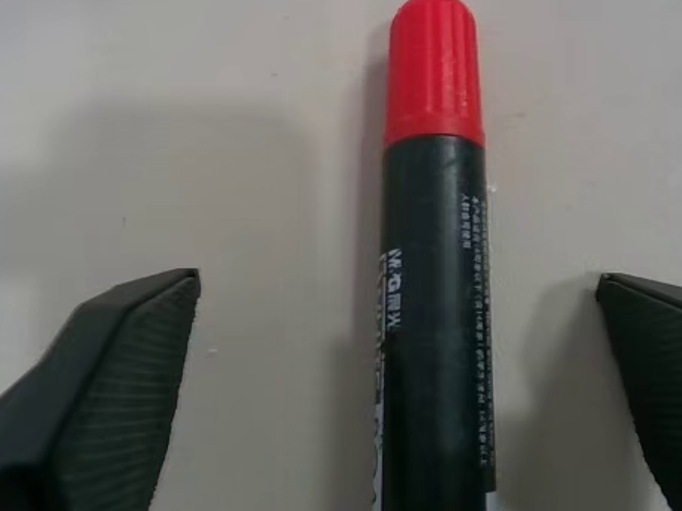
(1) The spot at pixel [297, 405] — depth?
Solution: around 9.7 centimetres
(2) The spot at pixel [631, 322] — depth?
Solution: around 8.8 centimetres
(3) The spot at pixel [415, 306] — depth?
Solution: around 8.6 centimetres
